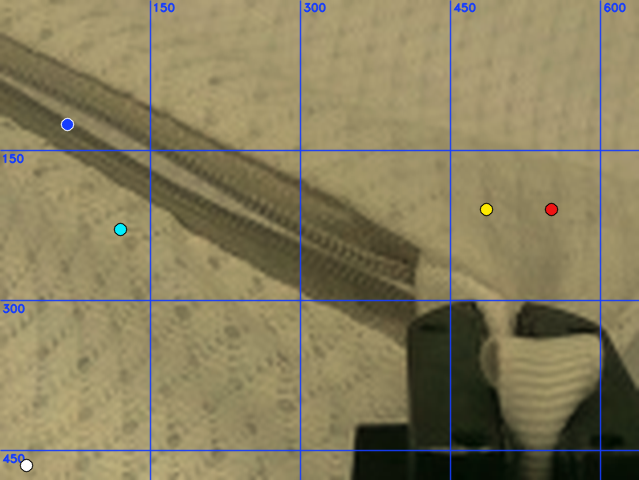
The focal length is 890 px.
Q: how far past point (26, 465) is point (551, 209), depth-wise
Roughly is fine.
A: 44 mm
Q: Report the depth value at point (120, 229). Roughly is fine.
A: 168 mm
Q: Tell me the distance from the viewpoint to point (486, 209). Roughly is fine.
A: 171 mm
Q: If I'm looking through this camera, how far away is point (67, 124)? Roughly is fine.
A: 187 mm
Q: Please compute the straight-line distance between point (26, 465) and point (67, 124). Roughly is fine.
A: 79 mm
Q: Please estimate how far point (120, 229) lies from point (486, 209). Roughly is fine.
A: 69 mm
